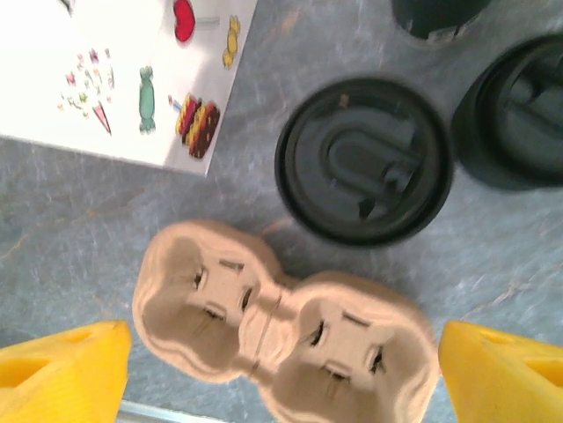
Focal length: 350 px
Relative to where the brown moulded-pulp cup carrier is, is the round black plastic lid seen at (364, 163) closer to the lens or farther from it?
closer
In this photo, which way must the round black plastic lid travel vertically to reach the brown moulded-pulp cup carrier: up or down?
down
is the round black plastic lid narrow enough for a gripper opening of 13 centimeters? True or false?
True.
